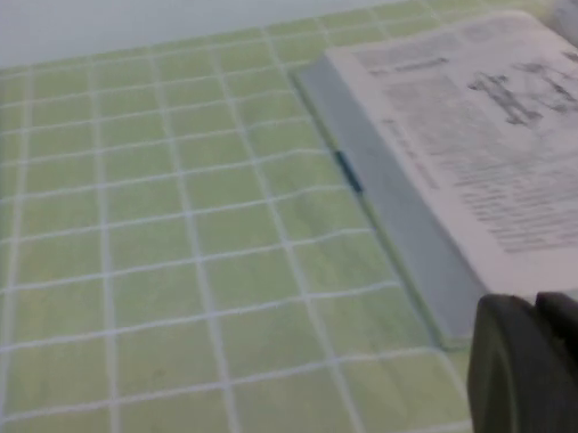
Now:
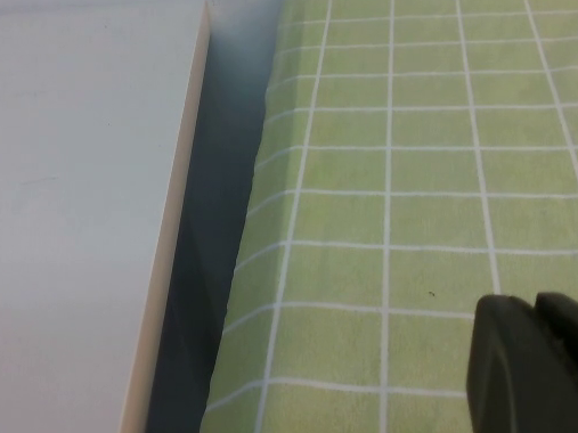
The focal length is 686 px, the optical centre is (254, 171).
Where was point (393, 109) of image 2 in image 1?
[104, 186]
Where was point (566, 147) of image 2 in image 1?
[264, 200]
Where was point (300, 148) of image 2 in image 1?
[9, 242]
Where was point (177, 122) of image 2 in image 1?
out of view
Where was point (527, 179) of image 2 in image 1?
[234, 236]
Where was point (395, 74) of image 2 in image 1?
[101, 150]
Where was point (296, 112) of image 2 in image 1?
[3, 202]
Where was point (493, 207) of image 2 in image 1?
[208, 271]
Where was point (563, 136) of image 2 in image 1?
[261, 190]
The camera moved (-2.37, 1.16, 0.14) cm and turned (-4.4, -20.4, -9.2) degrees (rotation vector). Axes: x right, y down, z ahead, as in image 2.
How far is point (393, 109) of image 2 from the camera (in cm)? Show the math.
In image 1: (104, 186)
Lens distortion: small
Corrected for the turn = (104, 186) rotated by (4.4, 20.4, 9.2) degrees = (354, 129)
Shift in x = 354 − 393 = -39 px
Pixels from centre = 354 − 254 = 100 px
Depth = (focal length × move right − pixels from centre × move ahead) ÷ shift = (686 × (-2.37) − 100 × 0.14) ÷ (-39) = (-1625.82 − 14) ÷ (-39) = -1639.82 ÷ (-39) = 42.0 cm
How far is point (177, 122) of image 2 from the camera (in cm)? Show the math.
In image 1: out of view, so can't triangulate
Estimated depth ≈ 48.4 cm
